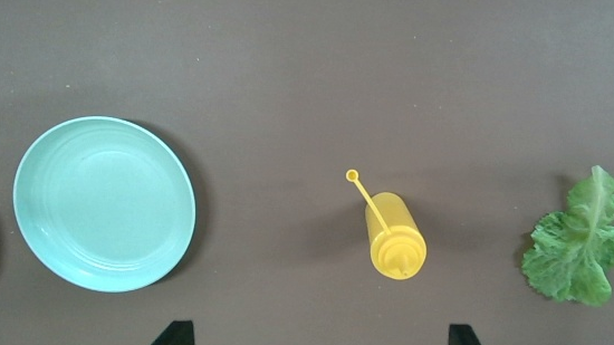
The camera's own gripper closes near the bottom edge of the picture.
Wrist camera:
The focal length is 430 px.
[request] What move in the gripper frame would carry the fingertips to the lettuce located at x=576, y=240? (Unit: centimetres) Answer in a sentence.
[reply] You'd move 26.8cm to the right, 5.2cm down and 32.1cm forward.
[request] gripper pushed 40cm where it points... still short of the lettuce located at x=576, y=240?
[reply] no
